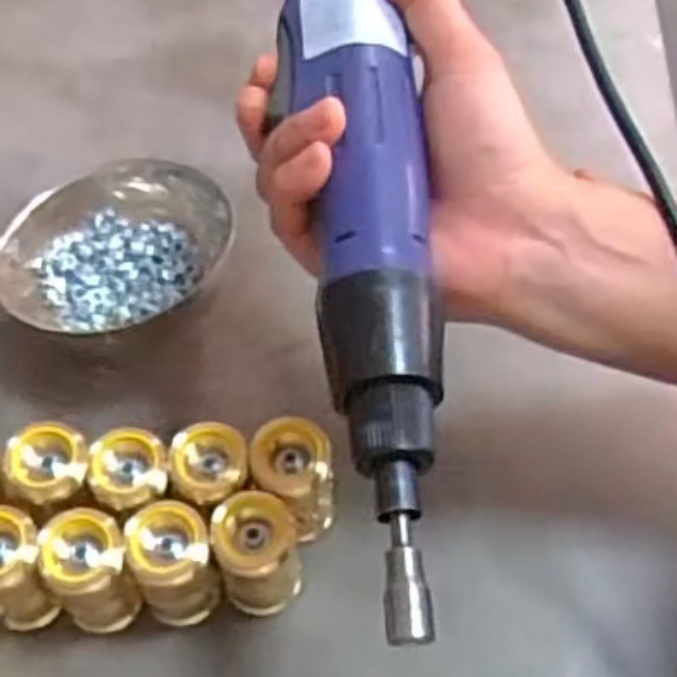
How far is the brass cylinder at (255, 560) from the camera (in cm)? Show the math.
Edges: (255, 489), (255, 617)
Real span ~ 5.1 cm
Span in pixels = 617 - 489 = 128 px
Focal length ~ 980 px
Depth = focal length * real span / span in pixels = 980 * 5.1 / 128 = 39.0 cm
